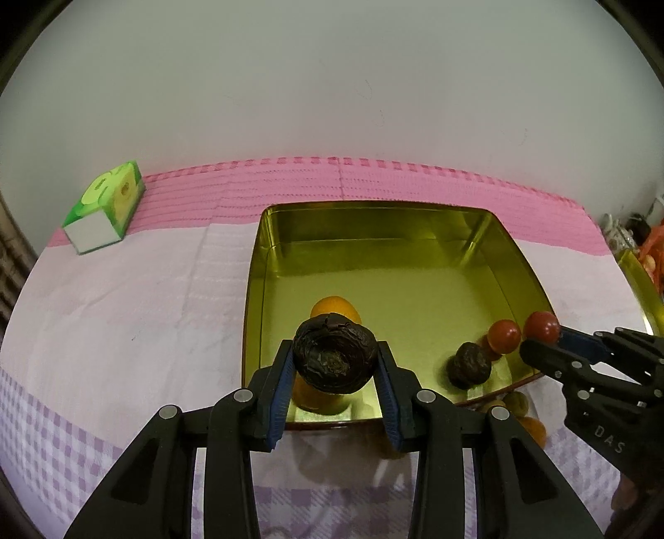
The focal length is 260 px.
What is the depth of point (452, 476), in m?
0.043
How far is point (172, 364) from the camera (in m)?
0.167
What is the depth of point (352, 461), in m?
0.136
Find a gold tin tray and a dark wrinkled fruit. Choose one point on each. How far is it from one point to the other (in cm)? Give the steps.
Gold tin tray: pixel (373, 232), depth ≈ 24.9 cm
Dark wrinkled fruit: pixel (334, 359), depth ≈ 10.2 cm
Difference in the image plane ≈ 9.0 cm
Depth difference = 24.9 − 10.2 = 14.7 cm
Total distance = √(difference in the image plane² + depth difference²) = √(9.0² + 14.7²) = 17.2 cm
